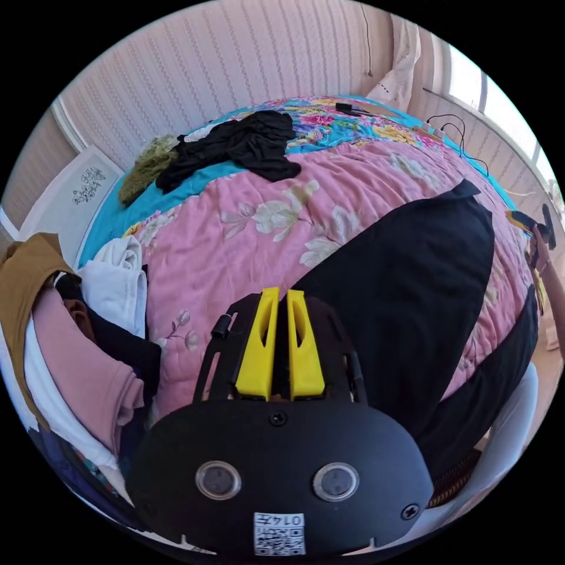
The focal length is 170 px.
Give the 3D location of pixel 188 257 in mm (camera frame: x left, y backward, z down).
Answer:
(188, -293, -62)

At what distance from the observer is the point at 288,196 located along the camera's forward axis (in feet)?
1.034

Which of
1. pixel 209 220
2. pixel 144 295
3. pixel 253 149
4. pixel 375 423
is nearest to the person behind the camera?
pixel 375 423

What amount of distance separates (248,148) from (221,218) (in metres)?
0.316

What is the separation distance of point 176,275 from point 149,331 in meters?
0.124

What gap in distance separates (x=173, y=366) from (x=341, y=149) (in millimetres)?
684

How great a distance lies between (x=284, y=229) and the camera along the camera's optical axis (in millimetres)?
289

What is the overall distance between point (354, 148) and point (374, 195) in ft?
0.823

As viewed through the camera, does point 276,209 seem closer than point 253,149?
Yes

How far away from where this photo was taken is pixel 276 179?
1.121 ft

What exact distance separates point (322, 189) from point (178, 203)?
39.9 cm

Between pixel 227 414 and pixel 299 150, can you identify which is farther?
pixel 299 150

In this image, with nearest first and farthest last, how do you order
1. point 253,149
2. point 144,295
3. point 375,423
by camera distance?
point 375,423
point 144,295
point 253,149

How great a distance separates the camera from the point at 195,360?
0.230m

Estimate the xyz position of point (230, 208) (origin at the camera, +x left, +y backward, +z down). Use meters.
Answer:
(0.115, -0.322, -0.173)

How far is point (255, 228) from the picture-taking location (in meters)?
0.296

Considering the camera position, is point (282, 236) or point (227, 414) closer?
point (227, 414)

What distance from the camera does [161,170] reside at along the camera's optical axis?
51.3 cm

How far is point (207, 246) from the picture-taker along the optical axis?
0.295 metres

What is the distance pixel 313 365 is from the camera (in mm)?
69

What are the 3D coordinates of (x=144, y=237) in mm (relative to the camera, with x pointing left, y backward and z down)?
(388, -351, -143)

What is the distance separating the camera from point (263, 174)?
0.359 metres

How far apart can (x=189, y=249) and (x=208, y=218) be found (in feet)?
0.275
